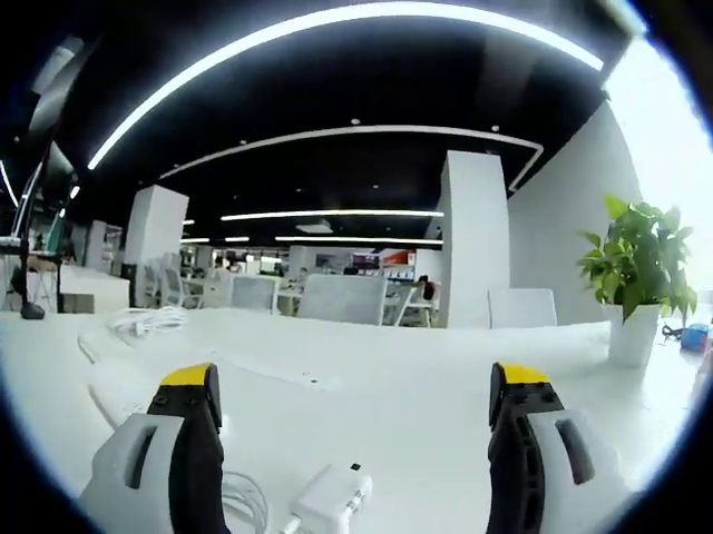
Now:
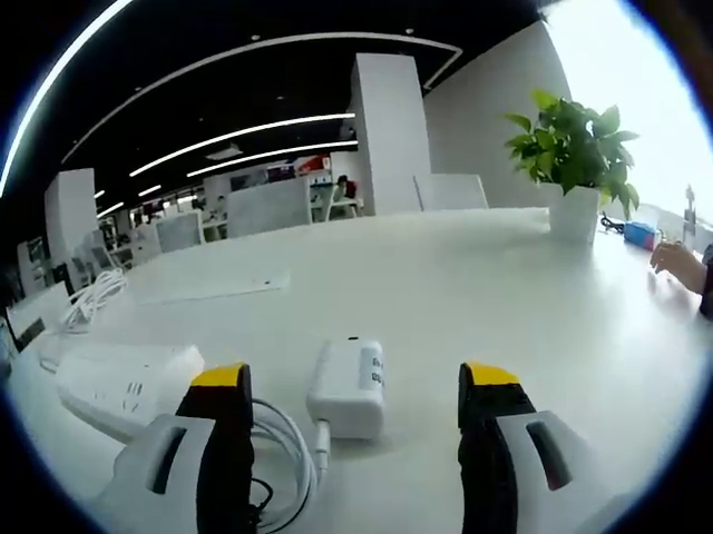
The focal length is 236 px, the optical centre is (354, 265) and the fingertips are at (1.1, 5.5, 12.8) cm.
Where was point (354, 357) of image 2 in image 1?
[345, 483]
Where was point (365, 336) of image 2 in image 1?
[368, 468]
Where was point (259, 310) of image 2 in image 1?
[295, 405]
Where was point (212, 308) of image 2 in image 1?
[255, 386]
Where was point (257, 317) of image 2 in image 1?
[292, 411]
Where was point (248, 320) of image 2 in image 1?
[283, 411]
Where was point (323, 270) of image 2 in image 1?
[370, 384]
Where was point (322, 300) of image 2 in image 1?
[355, 416]
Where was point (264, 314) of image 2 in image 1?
[299, 411]
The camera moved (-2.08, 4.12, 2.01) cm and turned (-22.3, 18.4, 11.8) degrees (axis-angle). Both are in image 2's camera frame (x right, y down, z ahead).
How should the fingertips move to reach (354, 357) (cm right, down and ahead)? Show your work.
Same point in image 1: (345, 483)
Lens distortion: too large to triangulate
Depth by eye ~ 11.1 cm
Right of the camera ~ 0.0 cm
Down from the camera ~ 4.6 cm
Offset = (right, down, depth) - fingertips = (0.0, 4.6, 11.1) - (1.1, 5.5, 12.8) = (-1.1, -0.9, -1.7) cm
If I closed now, would that point be between the fingertips? yes
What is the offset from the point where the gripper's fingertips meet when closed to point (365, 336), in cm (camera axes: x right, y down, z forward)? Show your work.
Same point in image 1: (368, 468)
Lens distortion: too large to triangulate
Depth by eye ~ 19.2 cm
Right of the camera ~ 1.0 cm
Down from the camera ~ 6.0 cm
Offset = (right, down, depth) - fingertips = (1.0, 6.0, 19.2) - (1.1, 5.5, 12.8) = (-0.1, 0.5, 6.4) cm
If I closed now, would that point be between the fingertips? no
